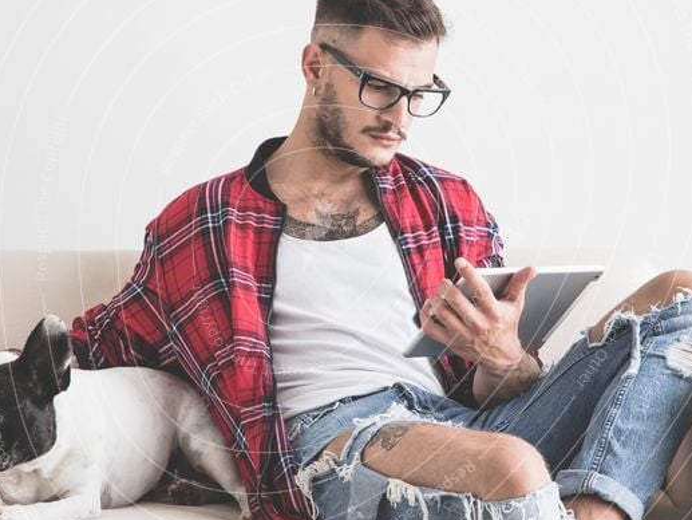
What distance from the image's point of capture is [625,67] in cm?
277

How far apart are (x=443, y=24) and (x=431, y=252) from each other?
0.41 meters

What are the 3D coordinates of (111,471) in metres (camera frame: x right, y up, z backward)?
(-0.39, -0.35, -2.04)

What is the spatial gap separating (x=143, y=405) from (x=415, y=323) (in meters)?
0.50

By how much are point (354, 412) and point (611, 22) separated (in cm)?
123

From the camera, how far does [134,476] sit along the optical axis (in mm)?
2084

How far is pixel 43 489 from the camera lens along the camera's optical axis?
197cm

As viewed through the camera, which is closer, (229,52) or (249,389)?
(249,389)

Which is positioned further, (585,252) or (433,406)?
(585,252)

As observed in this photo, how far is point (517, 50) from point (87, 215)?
101cm

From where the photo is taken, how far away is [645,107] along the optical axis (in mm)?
2790

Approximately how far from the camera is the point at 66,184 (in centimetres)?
266

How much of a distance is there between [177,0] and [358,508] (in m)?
1.30

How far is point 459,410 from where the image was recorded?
212 cm

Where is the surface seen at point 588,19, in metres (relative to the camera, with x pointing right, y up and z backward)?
(0.54, 0.53, -2.74)

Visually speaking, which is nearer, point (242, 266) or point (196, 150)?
point (242, 266)

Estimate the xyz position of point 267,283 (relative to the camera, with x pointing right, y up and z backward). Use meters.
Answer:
(-0.14, -0.04, -2.16)

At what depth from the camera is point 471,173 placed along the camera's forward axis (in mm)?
2718

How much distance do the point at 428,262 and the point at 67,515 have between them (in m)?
0.77

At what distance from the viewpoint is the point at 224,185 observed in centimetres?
224

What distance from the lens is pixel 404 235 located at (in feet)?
7.29
